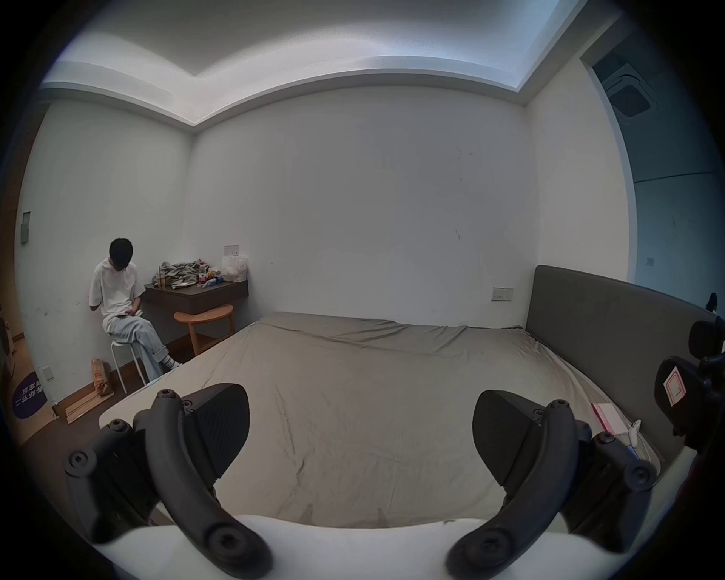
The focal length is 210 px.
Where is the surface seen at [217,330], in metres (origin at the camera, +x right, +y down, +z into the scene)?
(-1.079, 0.296, 1.341)

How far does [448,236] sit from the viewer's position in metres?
1.34

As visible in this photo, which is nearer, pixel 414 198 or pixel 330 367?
pixel 330 367

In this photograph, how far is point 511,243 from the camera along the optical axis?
1.27 metres

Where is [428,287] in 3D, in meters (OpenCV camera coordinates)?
(0.450, -0.024, 1.425)

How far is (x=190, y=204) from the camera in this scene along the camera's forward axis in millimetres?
1623

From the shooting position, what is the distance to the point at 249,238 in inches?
61.67

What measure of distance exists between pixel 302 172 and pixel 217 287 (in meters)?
1.05

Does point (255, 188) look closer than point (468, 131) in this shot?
No

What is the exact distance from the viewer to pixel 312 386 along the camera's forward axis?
0.76m

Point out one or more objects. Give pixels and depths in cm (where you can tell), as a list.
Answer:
- round purple floor sign [27, 395]
- bottle [201, 274]: 139.5 cm
- red-bordered sticker [673, 387]

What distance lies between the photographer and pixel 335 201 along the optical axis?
1.41 m

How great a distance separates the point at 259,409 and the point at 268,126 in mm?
2011

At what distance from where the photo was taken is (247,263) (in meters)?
1.61

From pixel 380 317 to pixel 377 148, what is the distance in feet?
3.95

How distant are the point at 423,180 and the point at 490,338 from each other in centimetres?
113.5

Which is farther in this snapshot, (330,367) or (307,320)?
(307,320)

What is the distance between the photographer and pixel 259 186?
1.47 metres
